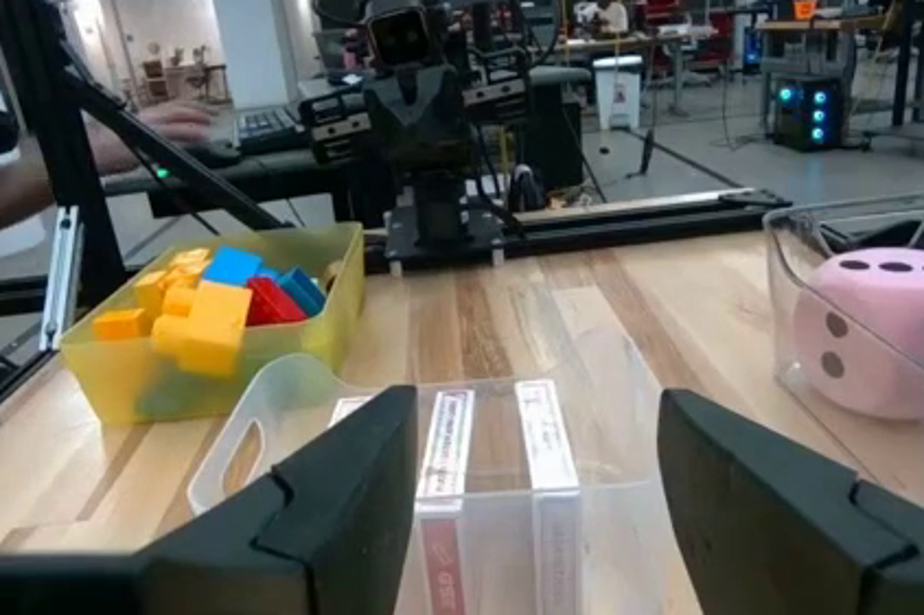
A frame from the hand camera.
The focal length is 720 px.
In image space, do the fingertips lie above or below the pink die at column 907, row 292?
Below

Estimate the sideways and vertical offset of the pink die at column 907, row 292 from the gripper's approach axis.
Right: 22.5 centimetres / down: 7.8 centimetres

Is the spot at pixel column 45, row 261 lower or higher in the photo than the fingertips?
Higher

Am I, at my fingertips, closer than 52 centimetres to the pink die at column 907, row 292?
Yes

